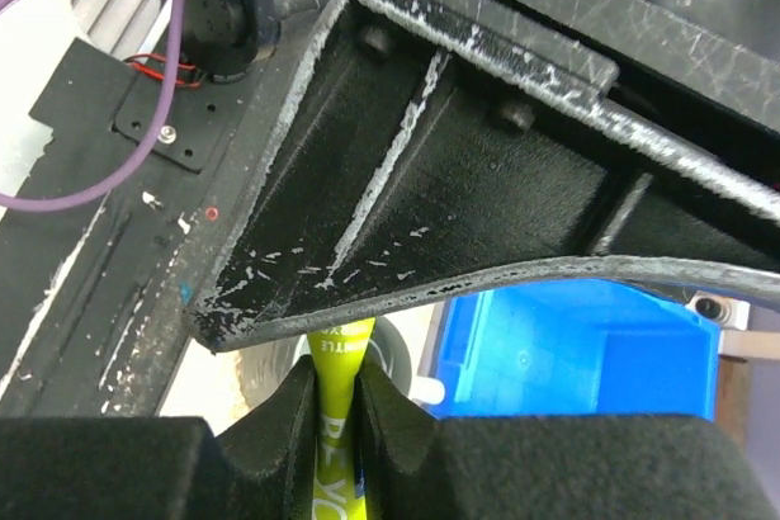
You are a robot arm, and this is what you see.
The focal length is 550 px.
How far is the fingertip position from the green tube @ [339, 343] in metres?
Roughly 0.033 m.
